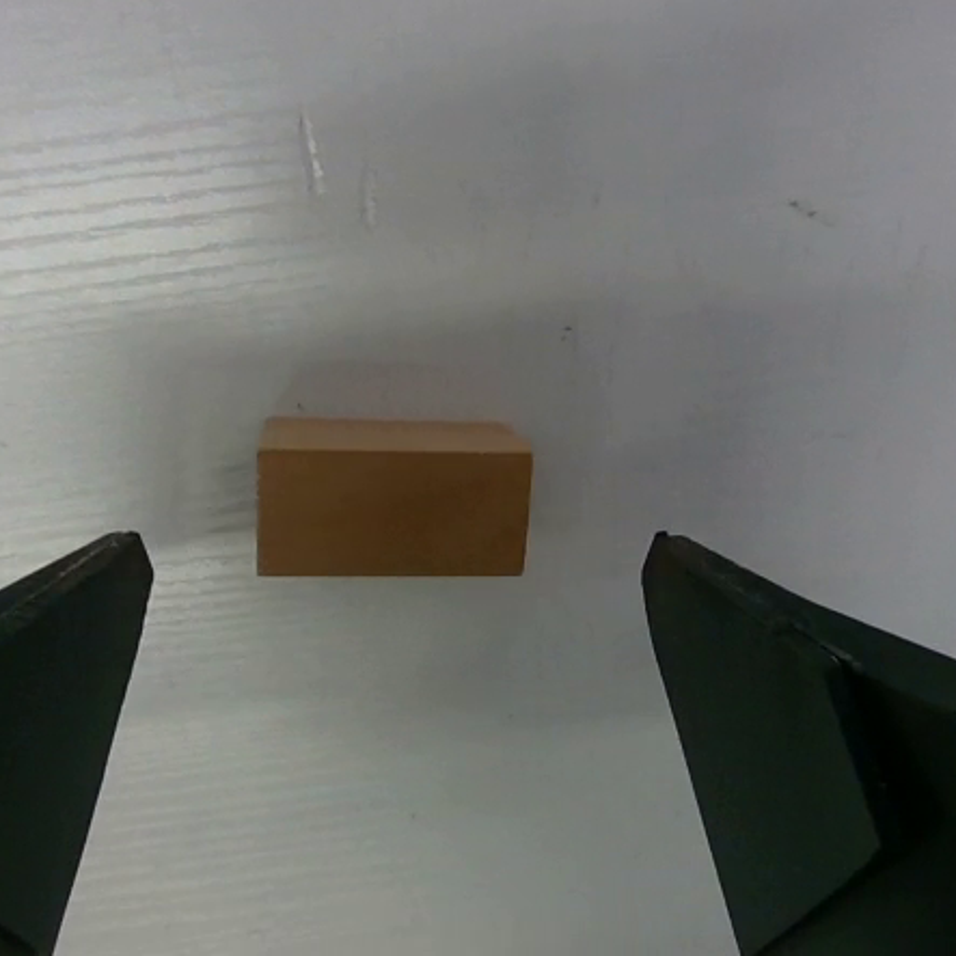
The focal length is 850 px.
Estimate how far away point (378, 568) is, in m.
0.16
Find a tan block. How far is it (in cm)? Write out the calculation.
Pixel: (395, 495)
Edge pixels: (257, 494), (528, 500)
Size in pixels = sqrt((528 - 257)**2 + (500 - 494)**2) = 271 px
Real size ~ 4.9 cm
Depth = focal length * real size / size in pixels = 850 * 4.9 / 271 = 15.4 cm
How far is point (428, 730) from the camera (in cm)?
19.3
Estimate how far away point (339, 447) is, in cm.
15.1
